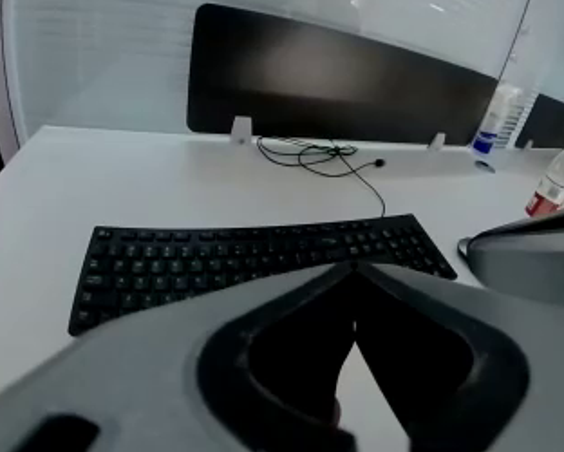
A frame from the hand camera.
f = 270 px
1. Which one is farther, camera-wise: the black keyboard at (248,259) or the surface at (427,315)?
The black keyboard at (248,259)
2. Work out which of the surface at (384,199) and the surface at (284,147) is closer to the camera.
The surface at (384,199)
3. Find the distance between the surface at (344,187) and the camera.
0.488 metres
